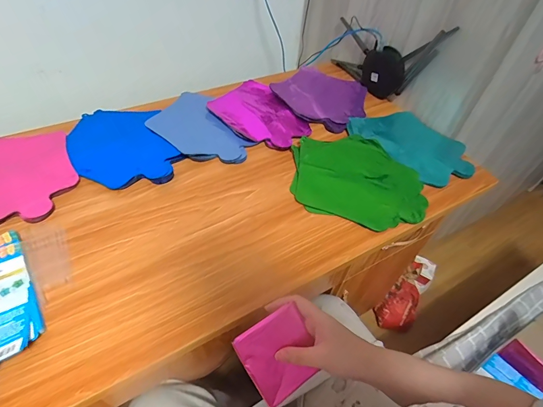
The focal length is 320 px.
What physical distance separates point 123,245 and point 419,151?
595 mm

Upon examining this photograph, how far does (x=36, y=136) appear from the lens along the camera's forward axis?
0.650 m

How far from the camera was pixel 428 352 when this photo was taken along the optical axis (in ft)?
2.494

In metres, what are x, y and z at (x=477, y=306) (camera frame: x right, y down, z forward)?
(0.871, 0.436, 1.360)

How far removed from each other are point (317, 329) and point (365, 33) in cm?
73.2

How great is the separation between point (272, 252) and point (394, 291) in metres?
0.841

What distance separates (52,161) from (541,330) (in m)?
1.077

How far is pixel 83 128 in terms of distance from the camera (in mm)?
675

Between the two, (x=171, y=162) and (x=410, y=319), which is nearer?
(x=171, y=162)

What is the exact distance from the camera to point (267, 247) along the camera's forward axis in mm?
520

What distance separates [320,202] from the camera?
58.0cm

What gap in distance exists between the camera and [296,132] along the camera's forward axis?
0.717 m

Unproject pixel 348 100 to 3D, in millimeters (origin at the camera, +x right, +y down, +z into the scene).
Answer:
(194, -260, 811)

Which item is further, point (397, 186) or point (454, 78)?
point (454, 78)

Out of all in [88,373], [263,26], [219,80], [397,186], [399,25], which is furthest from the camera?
[219,80]

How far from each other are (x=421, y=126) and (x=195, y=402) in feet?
2.491

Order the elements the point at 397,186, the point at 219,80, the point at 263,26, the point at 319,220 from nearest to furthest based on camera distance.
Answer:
1. the point at 319,220
2. the point at 397,186
3. the point at 263,26
4. the point at 219,80

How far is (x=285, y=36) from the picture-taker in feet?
3.446

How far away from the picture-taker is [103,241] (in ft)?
1.663

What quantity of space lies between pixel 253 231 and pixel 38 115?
1062 millimetres

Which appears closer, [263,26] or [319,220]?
[319,220]

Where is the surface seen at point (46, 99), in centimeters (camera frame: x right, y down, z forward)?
(-79.3, -36.7, 113.1)

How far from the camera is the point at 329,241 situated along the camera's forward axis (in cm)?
52.8
